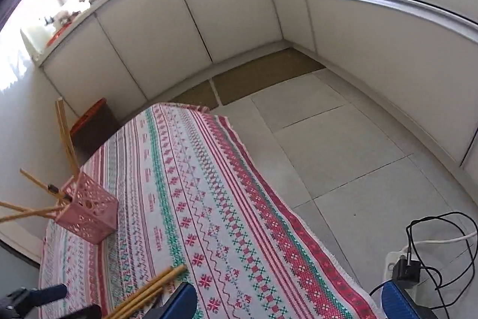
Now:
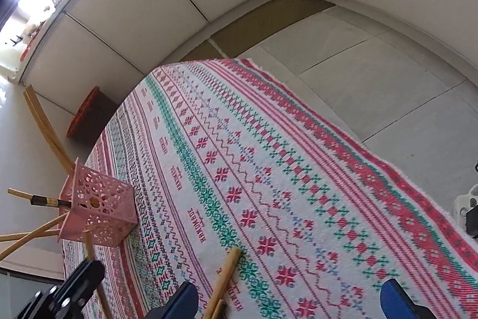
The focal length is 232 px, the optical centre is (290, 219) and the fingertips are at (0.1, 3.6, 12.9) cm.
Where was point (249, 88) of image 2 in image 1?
[215, 146]
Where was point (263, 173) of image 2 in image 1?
[207, 211]
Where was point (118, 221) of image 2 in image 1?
[102, 224]
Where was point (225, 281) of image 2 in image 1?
[167, 279]
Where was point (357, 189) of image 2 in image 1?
[261, 230]
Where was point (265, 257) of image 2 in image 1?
[195, 267]
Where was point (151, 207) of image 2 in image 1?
[128, 220]
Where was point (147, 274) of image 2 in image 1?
[115, 268]
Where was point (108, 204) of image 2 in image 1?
[98, 208]
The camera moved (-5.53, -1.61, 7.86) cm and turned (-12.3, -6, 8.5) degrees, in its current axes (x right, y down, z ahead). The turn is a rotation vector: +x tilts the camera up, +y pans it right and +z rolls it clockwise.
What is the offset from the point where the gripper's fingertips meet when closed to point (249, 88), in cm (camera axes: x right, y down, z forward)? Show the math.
Same point in image 1: (215, 146)
Lens distortion: too large to triangulate
Depth ≈ 23.2 cm
Right of the camera ≈ -4.6 cm
Down from the camera ≈ -15.0 cm
Offset = (right, down, depth) - fingertips = (-4.6, -15.0, 23.2) - (0.1, 3.6, 12.9) = (-4.7, -18.6, 10.3) cm
Would the fingertips close on that exact spot? no
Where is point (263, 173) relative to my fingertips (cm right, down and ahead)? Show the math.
Same point in image 1: (207, 211)
Lens distortion: too large to triangulate
Depth ≈ 19.5 cm
Right of the camera = (x - centre x) × depth / focal length = (263 - 290) × 19.5 / 232 = -2.3 cm
Down from the camera = (y - centre y) × depth / focal length = (173 - 219) × 19.5 / 232 = -3.9 cm
Offset = (right, down, depth) - fingertips = (-2.3, -3.9, 19.5) - (0.1, 3.6, 12.9) = (-2.4, -7.5, 6.6) cm
Would the fingertips close on that exact spot? no
